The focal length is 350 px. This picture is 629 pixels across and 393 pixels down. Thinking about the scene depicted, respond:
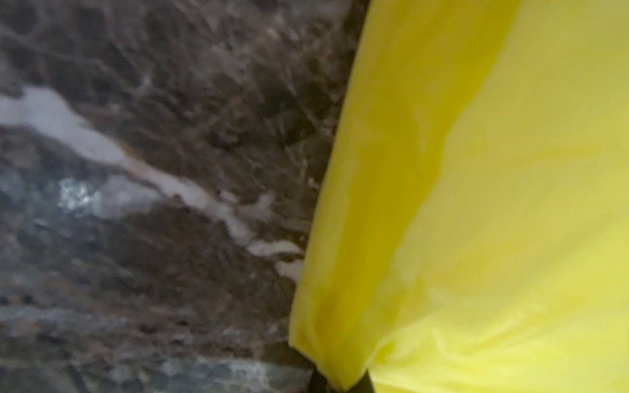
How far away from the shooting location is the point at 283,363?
9.4 centimetres

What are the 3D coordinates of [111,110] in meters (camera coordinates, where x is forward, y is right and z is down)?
(0.061, -0.033, -0.014)

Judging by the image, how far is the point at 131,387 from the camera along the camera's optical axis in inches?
3.43

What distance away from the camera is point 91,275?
7.3 centimetres

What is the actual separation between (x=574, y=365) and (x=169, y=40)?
5.24 inches

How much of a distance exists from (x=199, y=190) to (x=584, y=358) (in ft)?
0.39

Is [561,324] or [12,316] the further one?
[561,324]

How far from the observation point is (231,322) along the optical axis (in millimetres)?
85

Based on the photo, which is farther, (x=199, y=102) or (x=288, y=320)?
(x=288, y=320)

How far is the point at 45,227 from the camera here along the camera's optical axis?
0.07 metres

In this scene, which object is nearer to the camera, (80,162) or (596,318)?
(80,162)

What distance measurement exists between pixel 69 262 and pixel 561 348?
12.6 centimetres

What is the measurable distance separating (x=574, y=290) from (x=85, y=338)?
0.12 metres

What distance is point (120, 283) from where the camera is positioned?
7.5cm

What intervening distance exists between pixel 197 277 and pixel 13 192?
34mm

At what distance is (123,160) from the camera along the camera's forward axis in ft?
0.21

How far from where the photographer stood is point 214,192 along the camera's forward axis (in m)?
0.07

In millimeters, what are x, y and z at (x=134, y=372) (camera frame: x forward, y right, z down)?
(85, -40, 37)

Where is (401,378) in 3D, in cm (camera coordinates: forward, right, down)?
(10.2, 2.6, 4.9)

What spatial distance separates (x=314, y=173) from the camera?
0.07 metres
